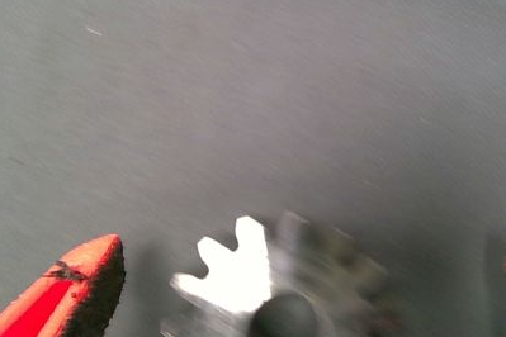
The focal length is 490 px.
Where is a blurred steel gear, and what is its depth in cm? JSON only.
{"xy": [283, 326], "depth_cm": 9.1}
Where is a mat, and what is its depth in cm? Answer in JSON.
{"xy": [270, 15], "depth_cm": 11.9}
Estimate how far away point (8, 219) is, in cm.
10.9
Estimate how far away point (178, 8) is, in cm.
11.8
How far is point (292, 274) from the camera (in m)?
0.093
